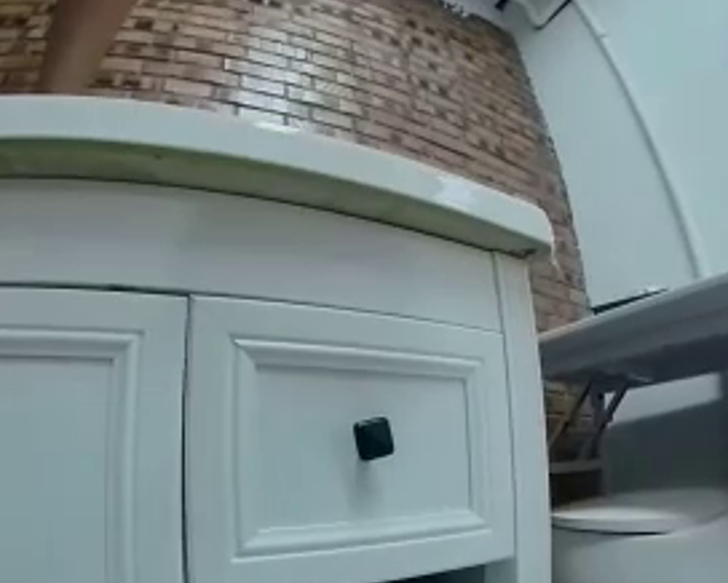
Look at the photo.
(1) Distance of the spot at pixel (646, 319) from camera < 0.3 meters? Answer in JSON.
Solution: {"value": false}
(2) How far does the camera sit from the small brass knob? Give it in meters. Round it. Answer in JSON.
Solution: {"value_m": null}
